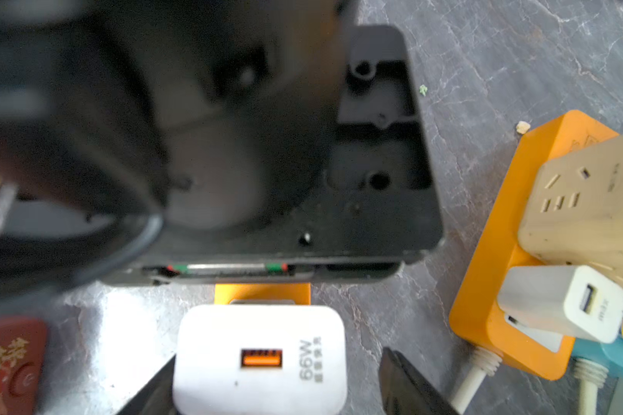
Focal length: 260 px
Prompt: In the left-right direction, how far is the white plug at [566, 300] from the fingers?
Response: 120 millimetres to the right

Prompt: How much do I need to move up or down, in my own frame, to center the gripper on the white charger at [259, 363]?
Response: 18 millimetres up

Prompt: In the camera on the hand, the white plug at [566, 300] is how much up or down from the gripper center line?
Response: 11 millimetres up

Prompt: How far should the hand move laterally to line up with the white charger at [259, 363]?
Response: 8 millimetres to the left

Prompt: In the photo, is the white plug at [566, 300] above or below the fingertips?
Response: above

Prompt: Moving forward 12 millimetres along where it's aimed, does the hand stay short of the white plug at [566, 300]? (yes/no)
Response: yes

